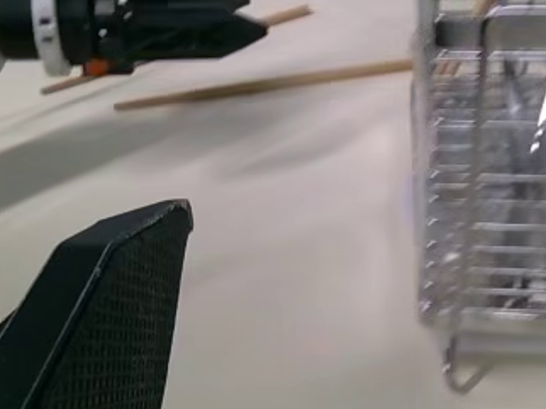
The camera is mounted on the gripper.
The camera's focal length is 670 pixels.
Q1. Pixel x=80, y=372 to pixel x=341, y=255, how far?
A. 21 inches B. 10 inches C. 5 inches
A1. B.

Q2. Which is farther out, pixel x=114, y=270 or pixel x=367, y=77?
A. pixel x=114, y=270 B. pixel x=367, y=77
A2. B.

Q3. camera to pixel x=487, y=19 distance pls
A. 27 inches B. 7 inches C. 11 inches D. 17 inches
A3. B.

